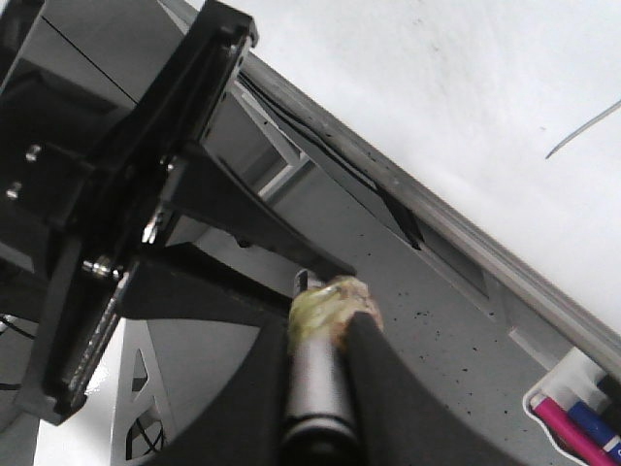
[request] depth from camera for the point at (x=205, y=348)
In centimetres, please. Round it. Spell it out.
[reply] One hundred thirty-two centimetres
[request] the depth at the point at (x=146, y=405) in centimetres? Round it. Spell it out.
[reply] Fifty-three centimetres
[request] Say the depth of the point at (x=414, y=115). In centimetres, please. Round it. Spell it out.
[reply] Twenty-nine centimetres
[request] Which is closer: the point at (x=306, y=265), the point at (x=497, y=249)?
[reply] The point at (x=306, y=265)
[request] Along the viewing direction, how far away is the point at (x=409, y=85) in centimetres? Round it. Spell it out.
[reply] Twenty-nine centimetres
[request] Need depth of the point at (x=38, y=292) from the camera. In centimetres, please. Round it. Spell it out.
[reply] Seventeen centimetres
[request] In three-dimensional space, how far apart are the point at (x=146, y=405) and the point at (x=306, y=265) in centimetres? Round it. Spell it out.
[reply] Forty-six centimetres
